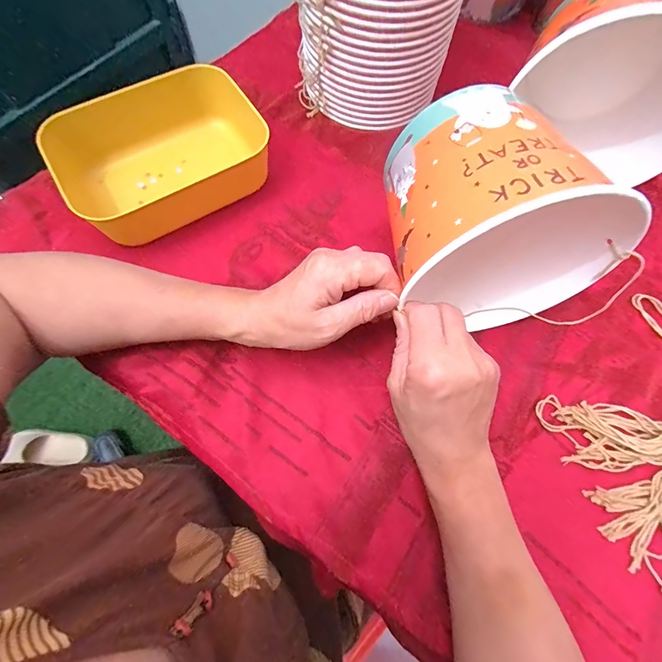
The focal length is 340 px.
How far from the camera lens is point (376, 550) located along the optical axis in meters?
0.260

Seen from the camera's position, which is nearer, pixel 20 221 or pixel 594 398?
pixel 594 398

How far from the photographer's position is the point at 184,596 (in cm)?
21.9

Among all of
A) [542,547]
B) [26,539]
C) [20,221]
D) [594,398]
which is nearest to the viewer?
[26,539]

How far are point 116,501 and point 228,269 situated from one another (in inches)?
8.28

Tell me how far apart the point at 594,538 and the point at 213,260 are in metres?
0.410

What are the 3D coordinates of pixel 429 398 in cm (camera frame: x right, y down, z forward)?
(6.4, 4.3, 21.7)

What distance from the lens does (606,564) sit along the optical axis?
0.264m

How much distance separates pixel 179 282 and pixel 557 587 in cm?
37.9

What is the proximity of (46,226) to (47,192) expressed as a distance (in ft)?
0.143

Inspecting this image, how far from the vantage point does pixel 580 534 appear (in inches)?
10.68

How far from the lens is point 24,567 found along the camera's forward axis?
0.542 feet

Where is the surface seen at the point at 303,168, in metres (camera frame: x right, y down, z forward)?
(-0.031, -0.183, 0.382)

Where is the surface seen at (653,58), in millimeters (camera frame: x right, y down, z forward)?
(328, -277, 343)

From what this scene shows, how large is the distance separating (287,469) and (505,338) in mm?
232

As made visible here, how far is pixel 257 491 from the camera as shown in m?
0.273

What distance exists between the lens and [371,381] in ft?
1.002

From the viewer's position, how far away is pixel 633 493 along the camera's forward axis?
0.917 feet

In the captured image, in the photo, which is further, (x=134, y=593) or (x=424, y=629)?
(x=424, y=629)

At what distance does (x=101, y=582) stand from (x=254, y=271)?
255 millimetres

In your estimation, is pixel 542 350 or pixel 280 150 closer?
pixel 542 350

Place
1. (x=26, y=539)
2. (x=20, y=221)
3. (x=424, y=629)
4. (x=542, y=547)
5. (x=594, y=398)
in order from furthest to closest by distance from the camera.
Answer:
(x=20, y=221) → (x=594, y=398) → (x=542, y=547) → (x=424, y=629) → (x=26, y=539)

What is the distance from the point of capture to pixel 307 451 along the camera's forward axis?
28.3cm
